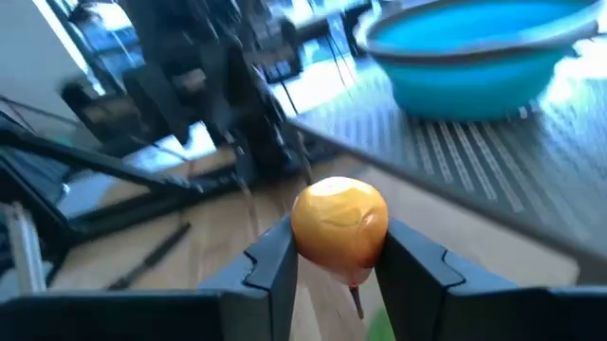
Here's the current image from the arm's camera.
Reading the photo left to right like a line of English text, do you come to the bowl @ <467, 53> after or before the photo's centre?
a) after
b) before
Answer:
a
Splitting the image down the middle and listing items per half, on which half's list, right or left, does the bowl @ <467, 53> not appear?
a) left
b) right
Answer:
a
